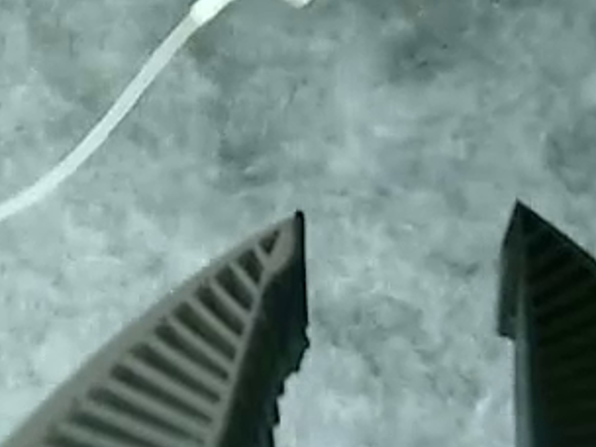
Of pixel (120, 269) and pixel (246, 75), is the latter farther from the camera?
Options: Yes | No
No
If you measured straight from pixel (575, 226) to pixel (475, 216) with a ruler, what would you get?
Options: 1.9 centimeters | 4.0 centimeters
1.9 centimeters
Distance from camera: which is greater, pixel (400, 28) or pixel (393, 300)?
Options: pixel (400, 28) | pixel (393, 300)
pixel (393, 300)
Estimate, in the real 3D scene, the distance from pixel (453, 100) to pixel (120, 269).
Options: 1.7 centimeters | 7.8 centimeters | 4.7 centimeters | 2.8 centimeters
7.8 centimeters
